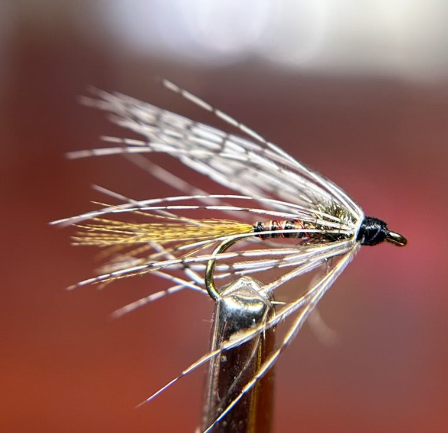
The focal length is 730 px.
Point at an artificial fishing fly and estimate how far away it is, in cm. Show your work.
Location: (228, 224)
Endpoints: (70, 155), (403, 245)
Span in pixels = sqrt((403 - 70)^2 + (245 - 155)^2) = 345 px
Physical span ≈ 2.6 cm
Depth = focal length * physical span / span in pixels = 730 * 2.6 / 345 = 5.5 cm
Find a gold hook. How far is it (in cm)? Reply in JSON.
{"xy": [211, 268], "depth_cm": 5.1}
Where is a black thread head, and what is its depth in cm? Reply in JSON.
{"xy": [377, 233], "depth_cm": 5.4}
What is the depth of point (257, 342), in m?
0.049
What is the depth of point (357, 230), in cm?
5.3
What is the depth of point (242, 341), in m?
0.049
